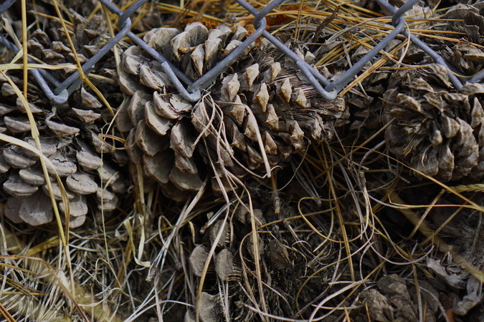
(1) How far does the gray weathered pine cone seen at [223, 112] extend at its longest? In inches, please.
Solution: about 4.7 in
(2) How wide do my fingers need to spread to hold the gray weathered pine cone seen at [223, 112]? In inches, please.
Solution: about 3.3 in
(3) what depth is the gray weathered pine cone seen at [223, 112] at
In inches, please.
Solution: about 15.4 in
